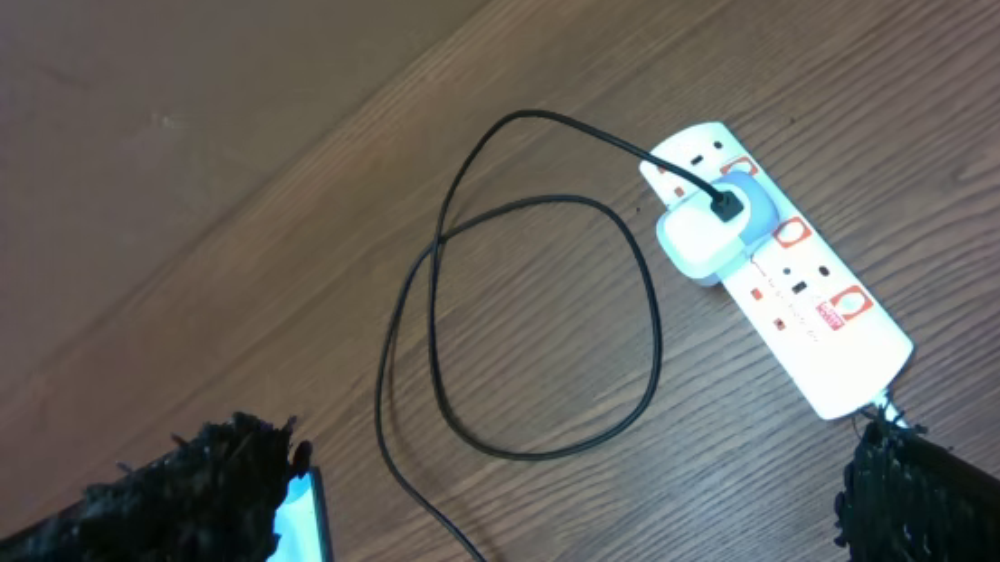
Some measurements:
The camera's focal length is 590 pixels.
fingertips to the white oblong power-strip socket at pixel (x=838, y=342) - 279mm
